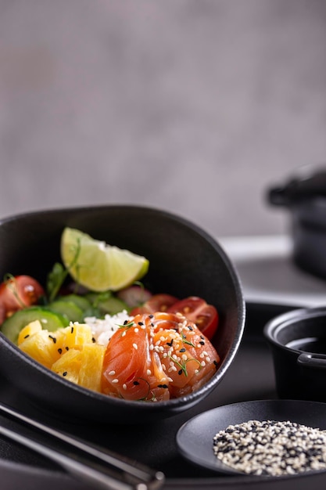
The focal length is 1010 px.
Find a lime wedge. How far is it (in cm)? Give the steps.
Pixel: (99, 262)
Edges: (61, 247), (141, 278)
Size in the image = sqrt((141 - 61)^2 + (278 - 247)^2) = 86 px
Real size: about 5.1 cm
Distance = focal length * real size / size in the image = 1010 * 5.1 / 86 = 59.9 cm
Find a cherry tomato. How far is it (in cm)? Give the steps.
Pixel: (198, 314)
Edges: (177, 301), (216, 326)
Size in the image = sqrt((216 - 177)^2 + (326 - 301)^2) = 46 px
Real size: about 2.6 cm
Distance = focal length * real size / size in the image = 1010 * 2.6 / 46 = 57.1 cm
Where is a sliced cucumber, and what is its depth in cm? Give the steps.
Pixel: (67, 310)
Edges: (49, 303), (83, 317)
Size in the image = sqrt((83 - 49)^2 + (317 - 303)^2) = 37 px
Real size: about 2.1 cm
Distance = focal length * real size / size in the image = 1010 * 2.1 / 37 = 57.3 cm
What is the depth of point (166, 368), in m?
0.499
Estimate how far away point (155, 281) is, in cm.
61.9
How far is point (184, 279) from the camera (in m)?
0.603
